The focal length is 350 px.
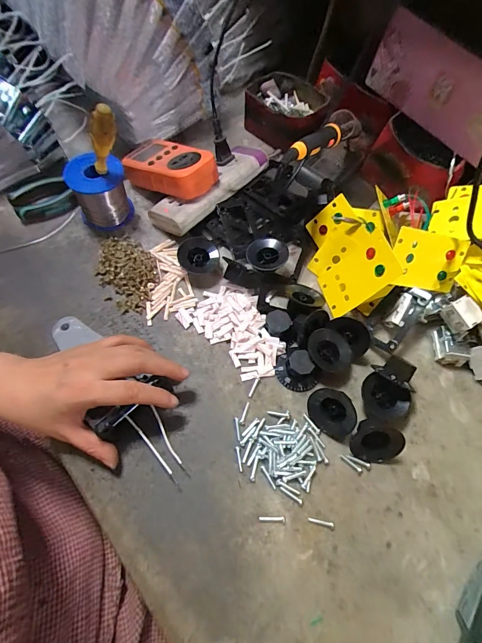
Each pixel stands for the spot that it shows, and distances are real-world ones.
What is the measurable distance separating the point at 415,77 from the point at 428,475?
1.468 feet

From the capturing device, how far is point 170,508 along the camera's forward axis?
12.14 inches

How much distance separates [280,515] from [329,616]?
0.261ft

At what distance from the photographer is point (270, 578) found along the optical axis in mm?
289

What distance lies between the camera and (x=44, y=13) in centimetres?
38.3

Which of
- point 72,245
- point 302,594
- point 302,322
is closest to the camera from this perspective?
point 302,594

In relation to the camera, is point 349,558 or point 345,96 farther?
point 345,96

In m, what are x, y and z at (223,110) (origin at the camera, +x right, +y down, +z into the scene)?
(-0.028, -0.334, 0.552)

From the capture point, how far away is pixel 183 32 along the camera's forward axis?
1.372 ft

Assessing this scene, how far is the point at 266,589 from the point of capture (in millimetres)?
285

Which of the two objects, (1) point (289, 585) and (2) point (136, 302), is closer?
(1) point (289, 585)

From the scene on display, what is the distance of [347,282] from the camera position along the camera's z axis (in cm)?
39.6

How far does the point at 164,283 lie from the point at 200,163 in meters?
0.142

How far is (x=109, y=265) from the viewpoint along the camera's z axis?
406mm

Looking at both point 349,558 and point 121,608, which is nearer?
point 349,558

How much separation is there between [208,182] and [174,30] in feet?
0.596

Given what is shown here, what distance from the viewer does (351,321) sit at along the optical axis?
362mm

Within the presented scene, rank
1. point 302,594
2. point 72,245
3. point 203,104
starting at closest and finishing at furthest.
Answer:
1. point 302,594
2. point 72,245
3. point 203,104

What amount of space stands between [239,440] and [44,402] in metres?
0.173

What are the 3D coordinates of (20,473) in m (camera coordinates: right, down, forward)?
(-0.247, 0.170, 0.389)

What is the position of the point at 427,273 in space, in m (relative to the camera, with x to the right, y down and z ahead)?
(0.202, -0.053, 0.377)

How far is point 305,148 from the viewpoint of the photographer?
0.346 meters

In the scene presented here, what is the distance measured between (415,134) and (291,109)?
0.627ft
